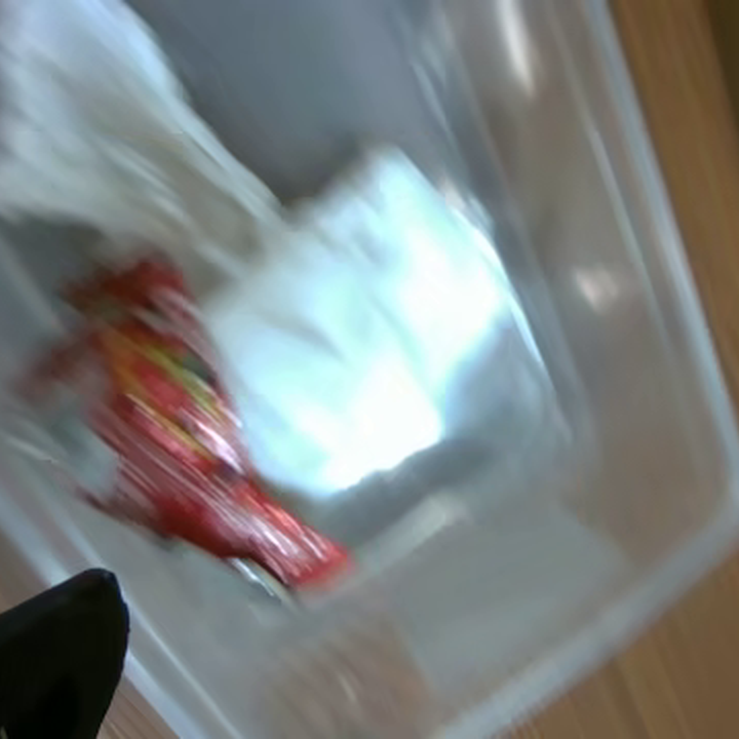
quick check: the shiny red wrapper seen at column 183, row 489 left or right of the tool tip I'm going with left.
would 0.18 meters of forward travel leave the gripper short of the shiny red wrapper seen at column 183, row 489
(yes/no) No
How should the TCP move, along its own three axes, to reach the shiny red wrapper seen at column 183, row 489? Shift 0.085 meters to the left, 0.056 meters down and 0.105 meters forward.
